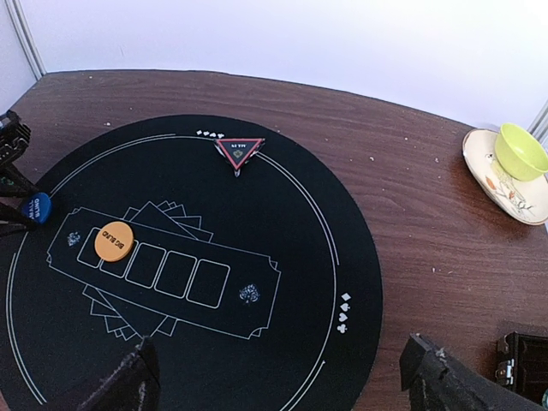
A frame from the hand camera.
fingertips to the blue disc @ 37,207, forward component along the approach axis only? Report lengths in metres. Approximately 0.182 m.
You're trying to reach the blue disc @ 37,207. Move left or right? Left, I think.
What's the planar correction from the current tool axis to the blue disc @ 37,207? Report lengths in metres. Shift 0.297 m left and 0.026 m down.
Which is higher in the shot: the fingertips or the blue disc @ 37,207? The blue disc @ 37,207 is higher in the shot.
